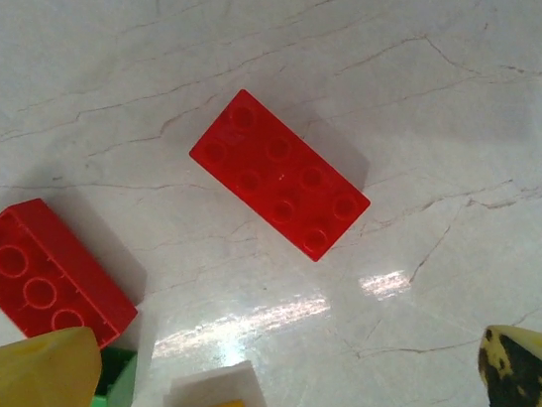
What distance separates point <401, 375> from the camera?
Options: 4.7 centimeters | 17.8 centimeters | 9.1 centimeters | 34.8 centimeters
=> 17.8 centimeters
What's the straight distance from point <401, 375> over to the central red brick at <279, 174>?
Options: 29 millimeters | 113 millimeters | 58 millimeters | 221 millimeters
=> 113 millimeters
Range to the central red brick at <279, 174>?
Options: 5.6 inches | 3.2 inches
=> 5.6 inches
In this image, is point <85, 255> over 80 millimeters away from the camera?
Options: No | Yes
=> Yes
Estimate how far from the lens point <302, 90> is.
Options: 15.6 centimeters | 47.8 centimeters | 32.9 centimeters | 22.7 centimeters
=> 15.6 centimeters
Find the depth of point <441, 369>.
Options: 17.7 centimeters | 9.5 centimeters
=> 17.7 centimeters
